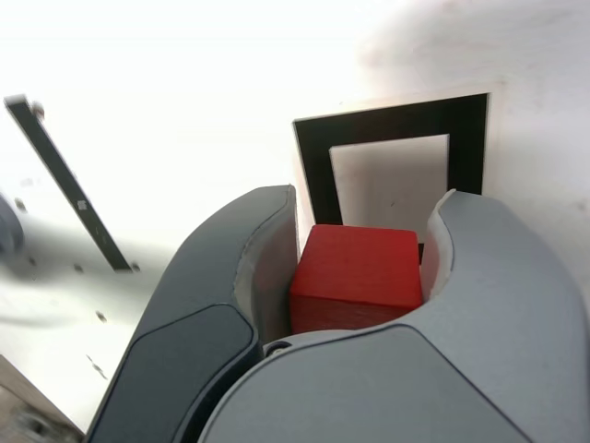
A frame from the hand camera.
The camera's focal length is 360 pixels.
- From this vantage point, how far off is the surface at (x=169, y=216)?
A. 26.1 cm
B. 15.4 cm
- A
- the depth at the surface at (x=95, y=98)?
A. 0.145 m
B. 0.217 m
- B
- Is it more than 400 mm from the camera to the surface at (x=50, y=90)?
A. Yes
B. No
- B
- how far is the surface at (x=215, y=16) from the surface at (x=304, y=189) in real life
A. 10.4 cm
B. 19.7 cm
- A
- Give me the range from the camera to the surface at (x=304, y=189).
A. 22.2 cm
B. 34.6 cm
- A
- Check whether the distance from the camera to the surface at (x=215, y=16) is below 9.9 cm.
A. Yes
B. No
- B
